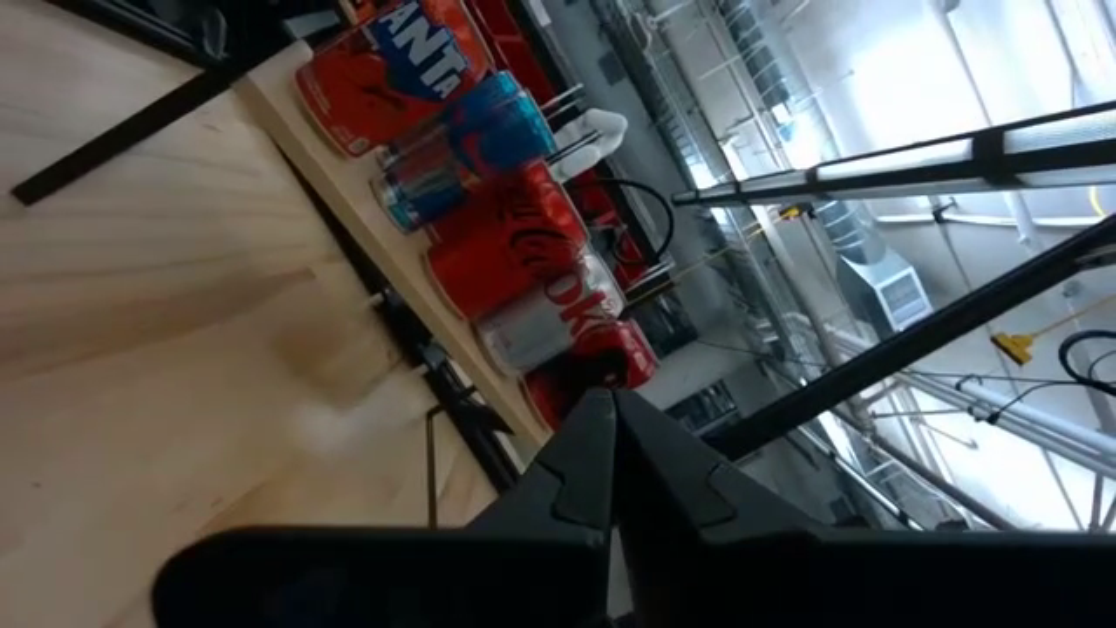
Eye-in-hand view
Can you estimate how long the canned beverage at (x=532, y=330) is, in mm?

119 millimetres

